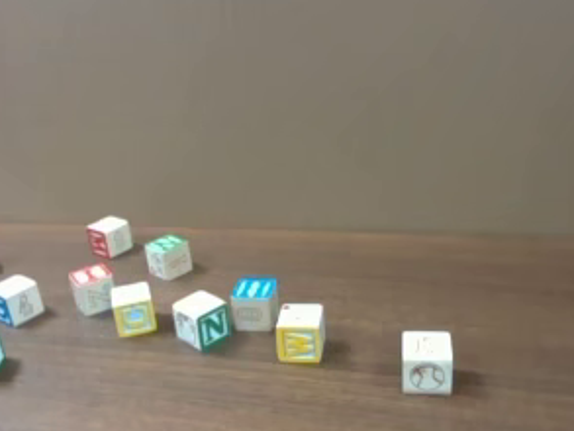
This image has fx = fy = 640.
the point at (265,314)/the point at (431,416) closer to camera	the point at (431,416)
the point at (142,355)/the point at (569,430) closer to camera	the point at (569,430)
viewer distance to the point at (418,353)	39.0 centimeters
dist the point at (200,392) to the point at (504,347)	21.1 centimeters
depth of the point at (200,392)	41.6 centimeters
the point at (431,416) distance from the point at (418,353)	3.8 centimeters
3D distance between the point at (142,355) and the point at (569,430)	29.0 centimeters
